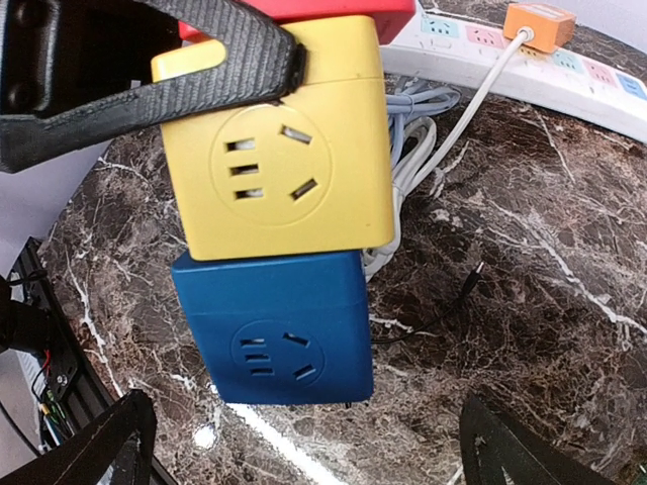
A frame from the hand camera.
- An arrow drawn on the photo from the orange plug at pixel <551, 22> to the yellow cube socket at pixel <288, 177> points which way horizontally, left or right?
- left
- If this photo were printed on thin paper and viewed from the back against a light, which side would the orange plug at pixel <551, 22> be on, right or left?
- left
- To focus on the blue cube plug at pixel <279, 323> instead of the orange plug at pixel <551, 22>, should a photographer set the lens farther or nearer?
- nearer
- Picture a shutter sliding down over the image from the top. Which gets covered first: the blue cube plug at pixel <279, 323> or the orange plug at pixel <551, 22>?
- the orange plug
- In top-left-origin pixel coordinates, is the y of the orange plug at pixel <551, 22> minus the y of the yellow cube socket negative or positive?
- negative
